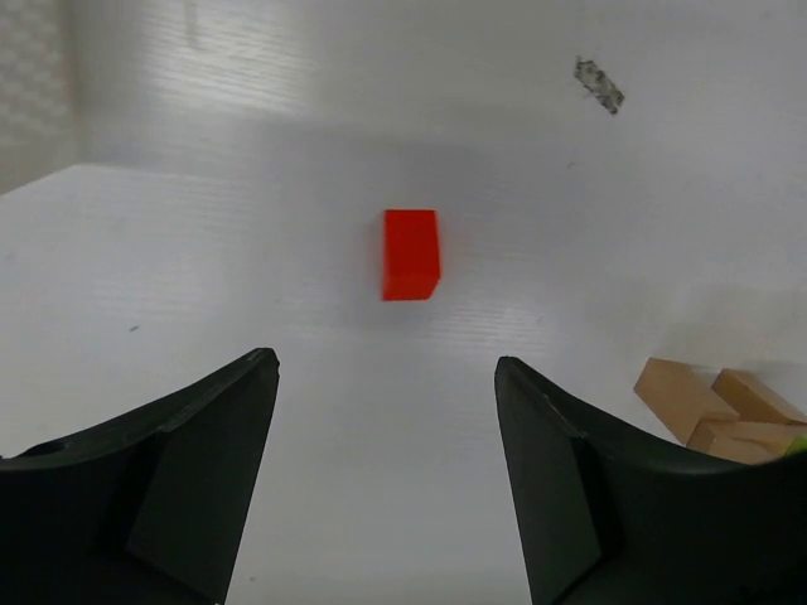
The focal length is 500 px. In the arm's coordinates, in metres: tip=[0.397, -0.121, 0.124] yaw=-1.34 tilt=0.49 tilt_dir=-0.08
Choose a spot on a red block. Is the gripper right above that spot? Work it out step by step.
Red block: at (410, 230)
Where the gripper would land: (358, 256)
Error right in the picture ≈ 0.024 m
Error up in the picture ≈ 0.015 m
Picture right, in the arm's axes = (cos(yaw), sin(yaw)) = (cos(-1.34), sin(-1.34)) = (0.229, -0.973)
Picture up, in the arm's axes = (-sin(yaw), cos(yaw)) = (0.973, 0.229)
Move = error right * picture right + error up * picture up = 0.024 * (0.229, -0.973) + 0.015 * (0.973, 0.229) = (0.020, -0.020) m
Target = tip + move = (0.397, -0.121) + (0.020, -0.020) = (0.417, -0.141) m
Distance to move = sqrt(0.020^2 + (-0.020)^2) = 0.028 m
Lined up (within 0.02 m)? 0.028 >= 0.02, so no
